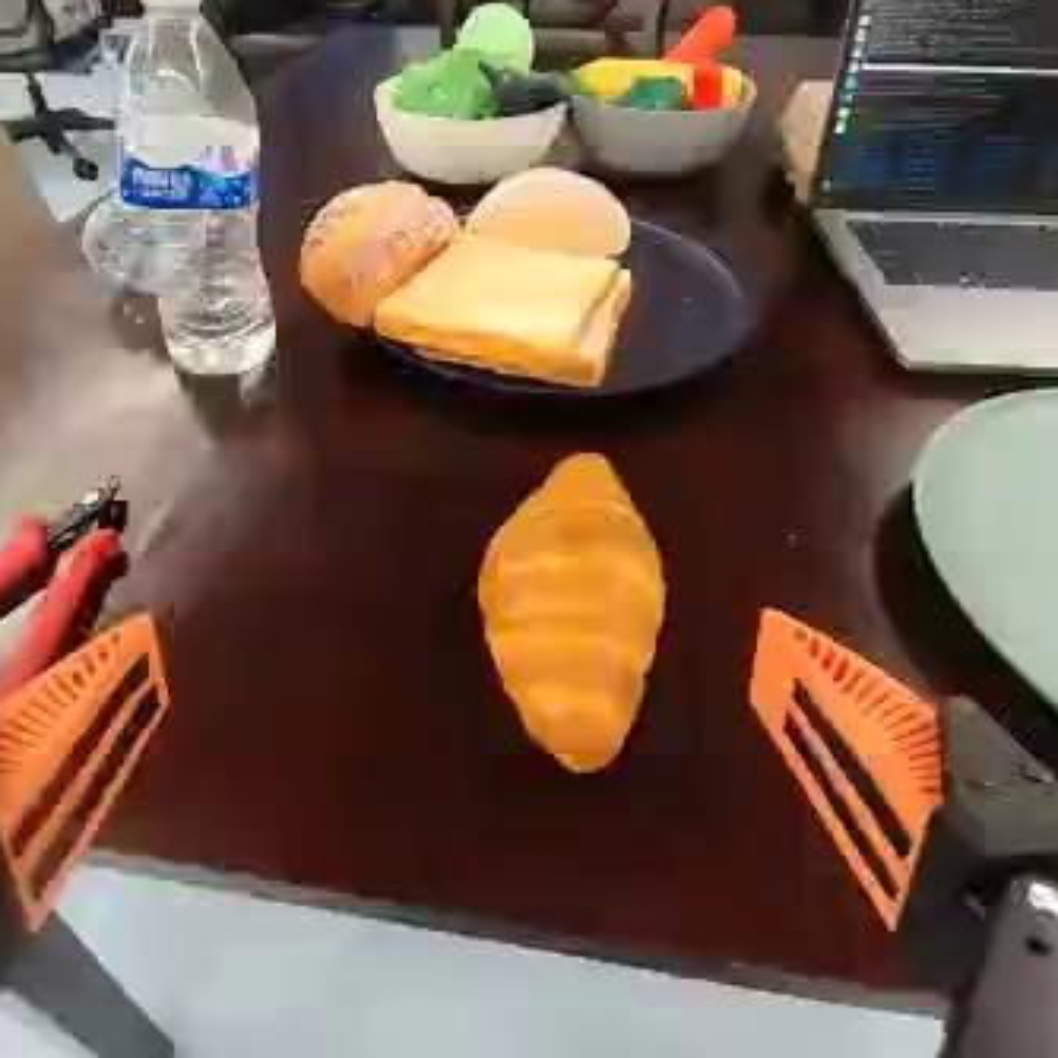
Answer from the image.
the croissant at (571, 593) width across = 6.4 centimetres
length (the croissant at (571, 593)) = 9.2 centimetres
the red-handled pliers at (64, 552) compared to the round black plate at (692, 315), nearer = the red-handled pliers
